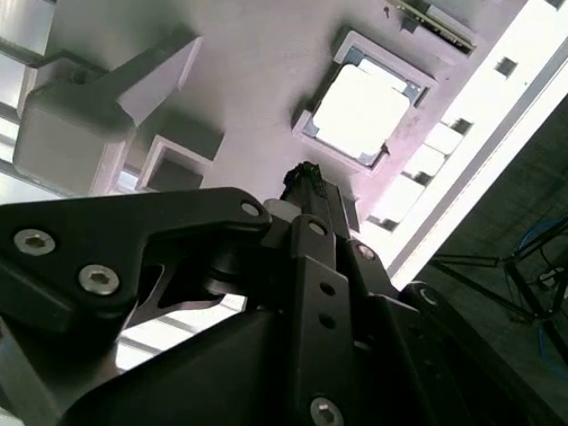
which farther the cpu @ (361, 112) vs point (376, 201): point (376, 201)
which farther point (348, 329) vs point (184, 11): point (184, 11)
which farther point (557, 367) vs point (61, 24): point (557, 367)
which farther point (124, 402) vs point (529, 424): point (529, 424)
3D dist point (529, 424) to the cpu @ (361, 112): 7.4 inches
